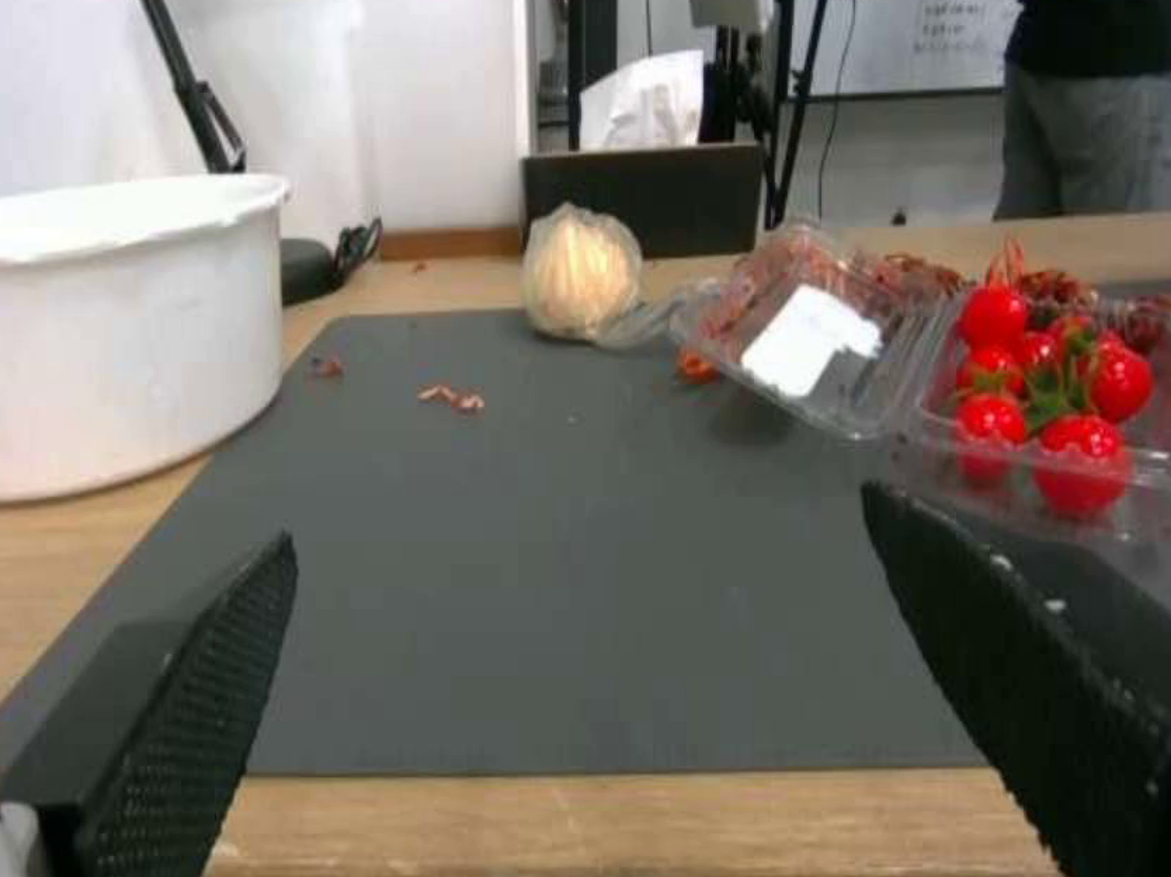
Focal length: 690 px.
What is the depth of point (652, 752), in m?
0.185
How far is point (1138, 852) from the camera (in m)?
0.070
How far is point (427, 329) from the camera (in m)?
0.515
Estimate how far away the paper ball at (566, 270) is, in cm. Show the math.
Physical size ≈ 8.1 cm
Edges: (523, 258), (640, 292)
Size in the image = √((640 - 523)² + (292 - 258)²) = 122 px
Depth = focal length × physical size / size in the image = 690 × 8.1 / 122 = 45.8 cm
